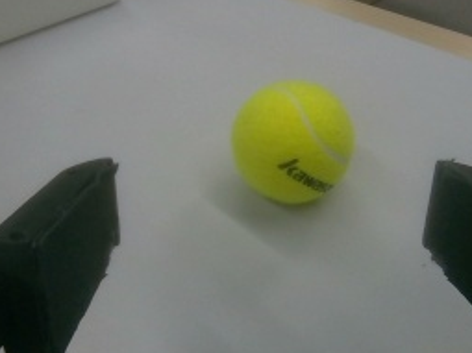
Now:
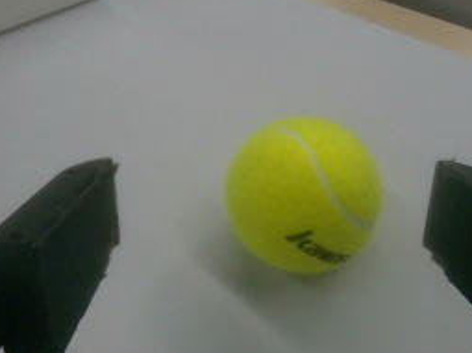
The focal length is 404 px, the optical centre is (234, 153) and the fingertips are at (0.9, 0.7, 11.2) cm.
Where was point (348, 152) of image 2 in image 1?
[326, 101]
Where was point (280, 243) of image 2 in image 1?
[273, 170]
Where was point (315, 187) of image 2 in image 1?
[299, 125]
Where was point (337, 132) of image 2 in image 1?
[318, 88]
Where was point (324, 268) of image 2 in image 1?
[310, 197]
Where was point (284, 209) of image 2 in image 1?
[275, 143]
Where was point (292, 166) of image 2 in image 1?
[281, 110]
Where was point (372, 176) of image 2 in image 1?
[345, 120]
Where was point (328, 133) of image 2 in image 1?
[310, 88]
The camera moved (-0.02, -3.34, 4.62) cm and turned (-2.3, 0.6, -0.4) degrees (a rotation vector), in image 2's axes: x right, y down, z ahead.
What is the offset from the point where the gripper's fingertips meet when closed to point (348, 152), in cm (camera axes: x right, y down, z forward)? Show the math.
In image 1: (326, 101)
Lens distortion: small
With the camera's turn undone = (326, 101) rotated by (2.3, -0.6, 0.4) degrees = (323, 85)
Disparity in y = 85 - 152 = -67 px
Pixels from centre = 85 - 153 = -68 px
Depth = (focal length * move down - pixels from centre * move ahead) / disparity = (404 * (-3.34) - (-68) * 4.62) / (-67) = (-1349.36 - (-314.16)) / (-67) = -1035.2 / (-67) = 15.5 cm
Right of the camera = (x - centre x) * depth / focal length = (348 - 234) * 15.5 / 404 = 4.4 cm
Down from the camera = (y - centre y) * depth / focal length = (152 - 153) * 15.5 / 404 = 0.0 cm
From the fingertips = (right, down, depth) - fingertips = (4.4, 0.0, 15.5) - (0.9, 0.7, 11.2) = (3.5, -0.7, 4.3) cm
Is that point where the fingertips would close? no
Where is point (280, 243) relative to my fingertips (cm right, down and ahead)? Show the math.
In image 1: (273, 170)
Lens distortion: small
With the camera's turn undone = (273, 170) rotated by (2.3, -0.6, 0.4) degrees = (269, 154)
Disparity in y = 154 - 243 = -89 px
Pixels from centre = 154 - 153 = 1 px
Depth = (focal length * move down - pixels from centre * move ahead) / disparity = (404 * (-3.34) - 1 * 4.62) / (-89) = (-1349.36 - 4.62) / (-89) = -1353.98 / (-89) = 15.2 cm
Right of the camera = (x - centre x) * depth / focal length = (280 - 234) * 15.2 / 404 = 1.7 cm
Down from the camera = (y - centre y) * depth / focal length = (243 - 153) * 15.2 / 404 = 3.4 cm
From the fingertips = (right, down, depth) - fingertips = (1.7, 3.4, 15.2) - (0.9, 0.7, 11.2) = (0.8, 2.7, 4.0) cm
Is that point where the fingertips would close? no
